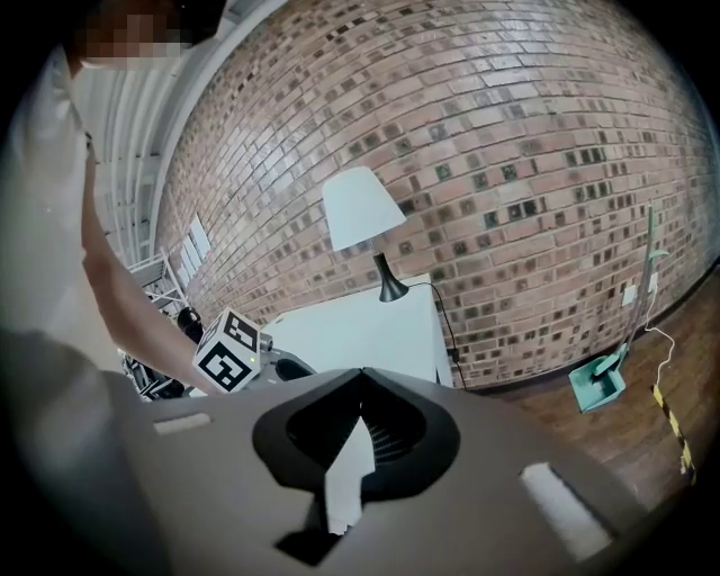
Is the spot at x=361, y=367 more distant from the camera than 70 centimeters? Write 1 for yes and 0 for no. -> 0
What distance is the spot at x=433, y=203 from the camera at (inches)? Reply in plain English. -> The spot at x=433, y=203 appears at a camera distance of 18.2 inches.
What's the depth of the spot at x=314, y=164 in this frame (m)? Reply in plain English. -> The depth of the spot at x=314, y=164 is 0.519 meters.
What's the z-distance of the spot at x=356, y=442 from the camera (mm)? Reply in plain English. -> The spot at x=356, y=442 has a depth from the camera of 161 millimeters.
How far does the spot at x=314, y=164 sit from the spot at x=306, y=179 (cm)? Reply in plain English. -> The estimated distance from the spot at x=314, y=164 to the spot at x=306, y=179 is 6.1 centimeters.
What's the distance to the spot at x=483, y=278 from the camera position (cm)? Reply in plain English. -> The range from the camera to the spot at x=483, y=278 is 50.0 centimeters.
